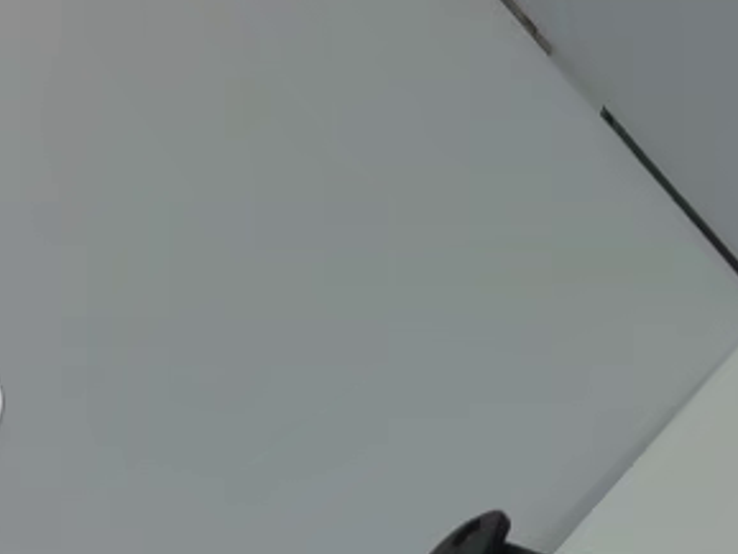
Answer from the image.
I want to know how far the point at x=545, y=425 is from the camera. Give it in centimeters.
approximately 82.0 centimeters
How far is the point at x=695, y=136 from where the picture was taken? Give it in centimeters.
approximately 76.9 centimeters
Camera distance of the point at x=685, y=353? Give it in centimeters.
approximately 84.2 centimeters
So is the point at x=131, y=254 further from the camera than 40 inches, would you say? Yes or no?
no
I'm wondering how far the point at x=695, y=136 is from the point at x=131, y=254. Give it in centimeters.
approximately 28.4 centimeters
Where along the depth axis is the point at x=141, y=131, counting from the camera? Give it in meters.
approximately 0.744 meters
